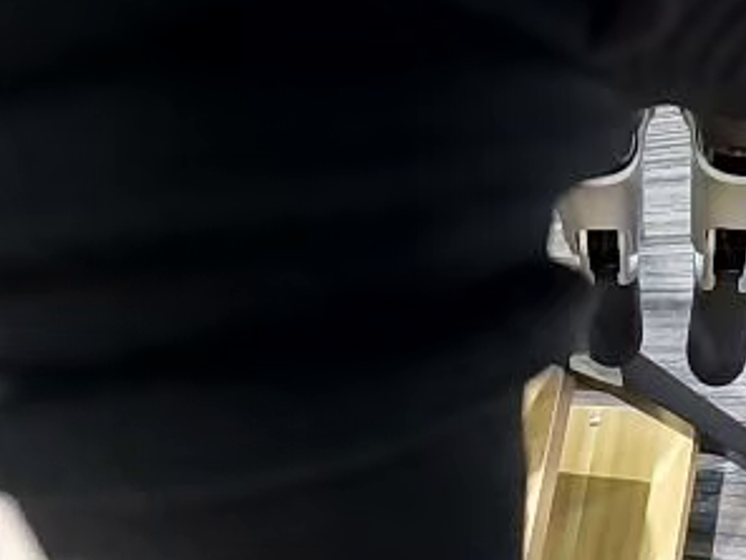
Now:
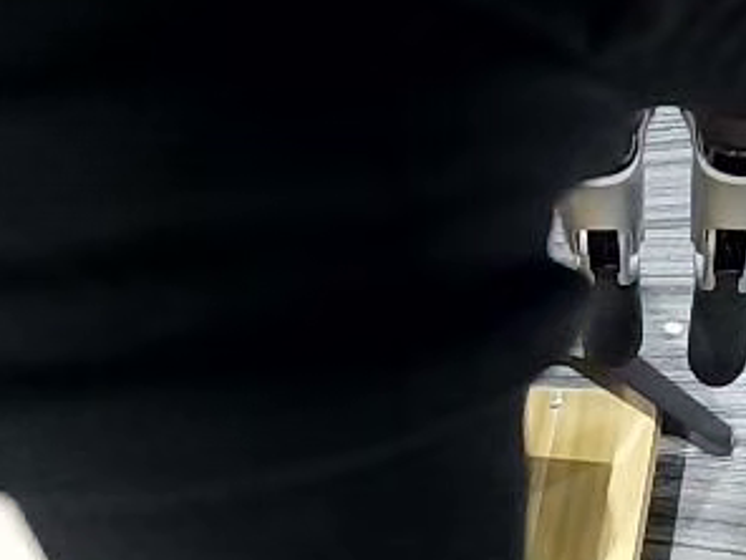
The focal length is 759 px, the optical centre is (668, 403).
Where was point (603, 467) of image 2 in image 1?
[642, 486]
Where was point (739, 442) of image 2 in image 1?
out of view
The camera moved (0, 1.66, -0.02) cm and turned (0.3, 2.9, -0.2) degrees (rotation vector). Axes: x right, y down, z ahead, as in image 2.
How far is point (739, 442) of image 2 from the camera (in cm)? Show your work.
Same point in image 1: out of view, so can't triangulate
Depth by eye: about 63.4 cm
